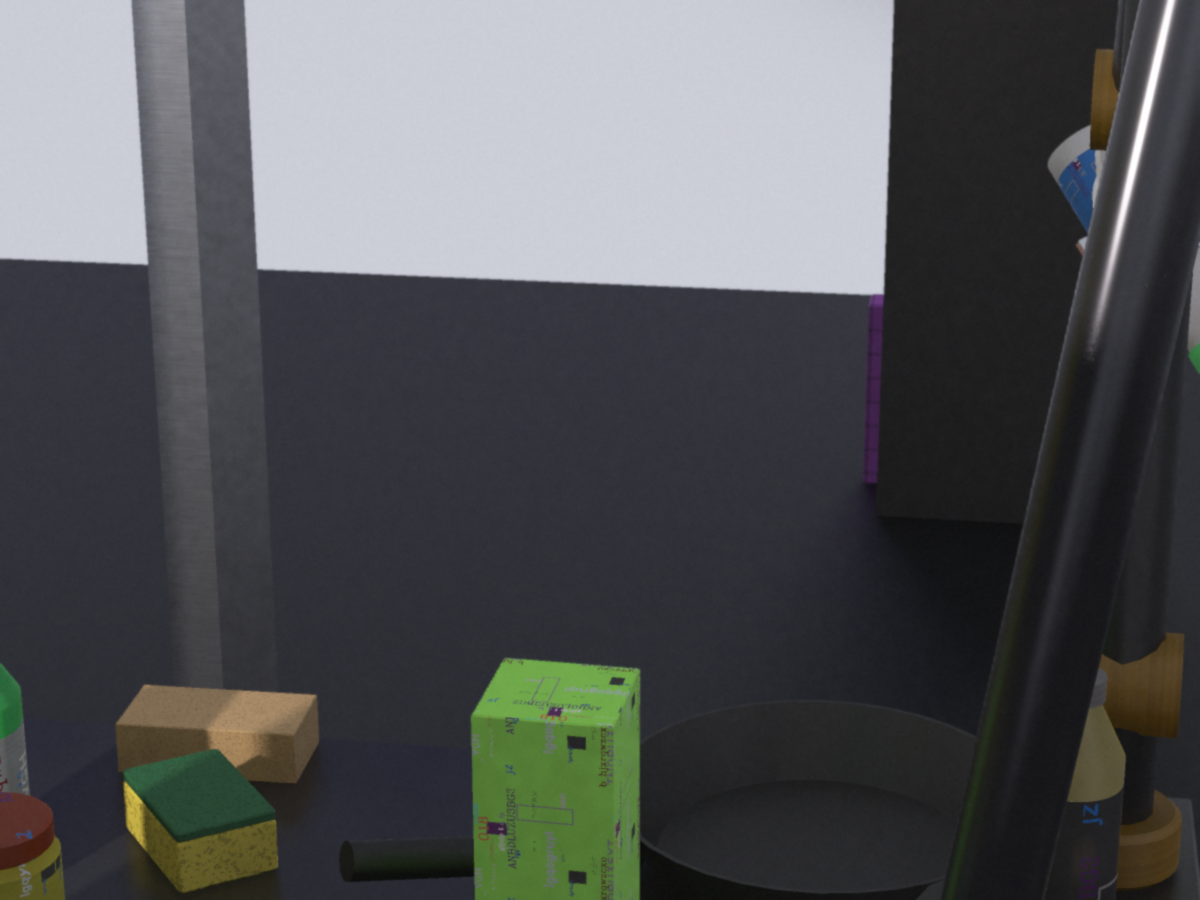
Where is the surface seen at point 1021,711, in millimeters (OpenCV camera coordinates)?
(183, 113, 1136)

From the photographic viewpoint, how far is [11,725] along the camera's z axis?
144.3cm

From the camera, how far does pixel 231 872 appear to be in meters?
1.487

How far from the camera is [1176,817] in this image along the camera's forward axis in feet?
4.883

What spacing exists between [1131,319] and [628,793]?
1.194 feet

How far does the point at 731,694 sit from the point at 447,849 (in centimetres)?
253.3

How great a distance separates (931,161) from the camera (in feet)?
14.321

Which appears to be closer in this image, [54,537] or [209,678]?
[209,678]

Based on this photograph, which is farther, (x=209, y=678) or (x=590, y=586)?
(x=590, y=586)

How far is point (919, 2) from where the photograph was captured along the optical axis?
4.281 metres

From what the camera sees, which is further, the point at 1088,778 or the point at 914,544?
the point at 914,544

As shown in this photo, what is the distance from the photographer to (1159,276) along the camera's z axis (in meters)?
1.069

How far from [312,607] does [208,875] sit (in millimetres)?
2753

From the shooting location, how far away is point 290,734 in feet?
5.229

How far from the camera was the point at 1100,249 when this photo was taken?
1.075 meters

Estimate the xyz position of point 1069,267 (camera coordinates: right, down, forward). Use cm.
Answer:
(78.5, -30.5, 438.8)

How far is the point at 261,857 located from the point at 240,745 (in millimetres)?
122
